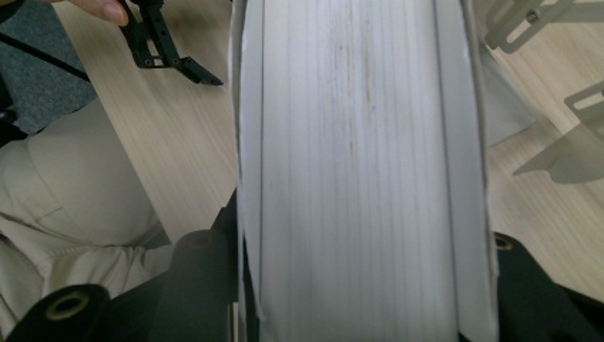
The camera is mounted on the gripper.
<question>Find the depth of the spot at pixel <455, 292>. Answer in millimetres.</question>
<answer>I'd say 64 millimetres.</answer>
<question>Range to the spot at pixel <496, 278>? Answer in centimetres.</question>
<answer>That's 6.1 centimetres.</answer>
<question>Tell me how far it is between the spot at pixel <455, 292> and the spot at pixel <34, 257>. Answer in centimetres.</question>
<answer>About 42.0 centimetres apart.</answer>
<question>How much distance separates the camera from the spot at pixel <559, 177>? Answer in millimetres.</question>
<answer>Estimated at 186 millimetres.</answer>
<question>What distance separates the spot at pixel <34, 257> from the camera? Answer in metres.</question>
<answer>About 0.330 metres from the camera.</answer>
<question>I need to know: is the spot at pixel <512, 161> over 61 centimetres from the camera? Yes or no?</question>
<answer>No.</answer>
